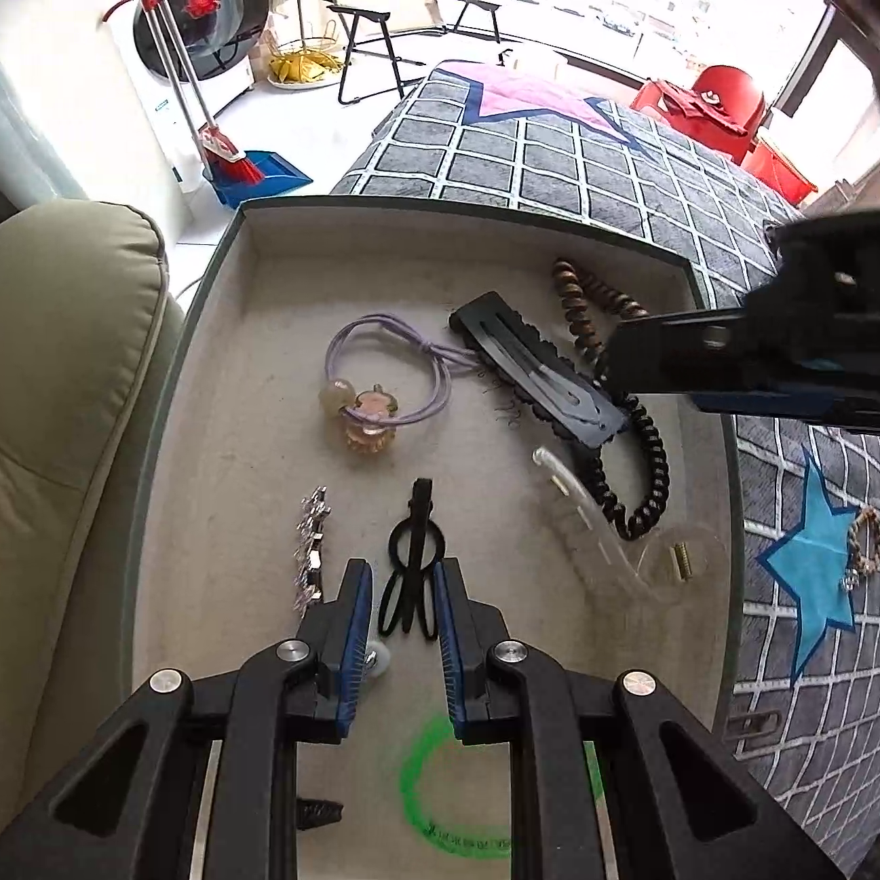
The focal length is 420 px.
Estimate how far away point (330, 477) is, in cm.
15.0
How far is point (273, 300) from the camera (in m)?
0.170
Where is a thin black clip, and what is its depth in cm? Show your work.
Position in the image: (416, 577)
Edge pixels: (407, 632), (420, 478)
Size in pixels = √((420 − 407)² + (632 − 478)²) = 155 px
True size ≈ 5.4 cm
Depth = focal length × true size ÷ size in pixels = 420 × 5.4 ÷ 155 = 14.6 cm
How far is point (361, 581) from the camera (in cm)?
10.5
